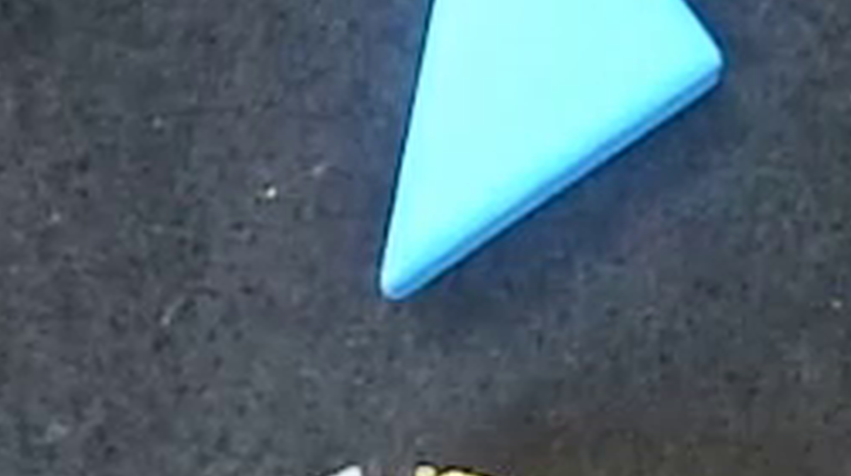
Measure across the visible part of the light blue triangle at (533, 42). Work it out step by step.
Actual size ~ 2.4 cm
Endpoints: (425, 22), (719, 79)
Size in pixels = sqrt((719 - 425)**2 + (79 - 22)**2) = 299 px
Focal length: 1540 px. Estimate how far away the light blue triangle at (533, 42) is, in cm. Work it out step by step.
Depth = focal length * actual size / size in pixels = 1540 * 2.4 / 299 = 12.4 cm
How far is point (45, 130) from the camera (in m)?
0.138
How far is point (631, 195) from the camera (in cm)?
13.3
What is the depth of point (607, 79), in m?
0.126
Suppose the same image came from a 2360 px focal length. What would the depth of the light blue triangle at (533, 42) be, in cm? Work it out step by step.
Depth = focal length * actual size / size in pixels = 2360 * 2.4 / 299 = 18.9 cm
